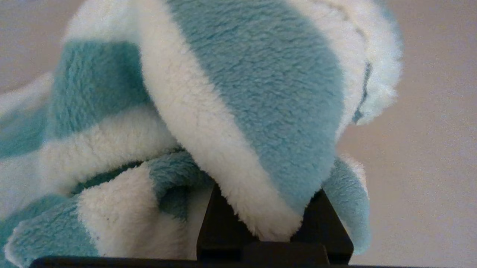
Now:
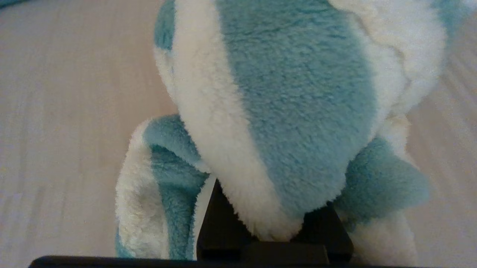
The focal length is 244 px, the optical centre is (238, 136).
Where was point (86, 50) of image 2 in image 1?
out of view
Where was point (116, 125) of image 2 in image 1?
out of view
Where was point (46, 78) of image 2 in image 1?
out of view
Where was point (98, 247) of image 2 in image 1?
out of view
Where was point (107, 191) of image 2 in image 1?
out of view
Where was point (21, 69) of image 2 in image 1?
out of view
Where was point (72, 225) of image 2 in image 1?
out of view
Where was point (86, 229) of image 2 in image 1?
out of view
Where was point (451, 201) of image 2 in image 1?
out of view
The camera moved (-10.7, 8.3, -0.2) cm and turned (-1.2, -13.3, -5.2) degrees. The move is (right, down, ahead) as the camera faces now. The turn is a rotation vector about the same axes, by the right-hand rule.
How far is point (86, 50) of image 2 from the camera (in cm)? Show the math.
In image 1: out of view, so can't triangulate
Depth by eye: about 23.0 cm
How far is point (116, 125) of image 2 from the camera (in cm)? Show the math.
In image 1: out of view, so can't triangulate
Depth by eye: about 18.1 cm
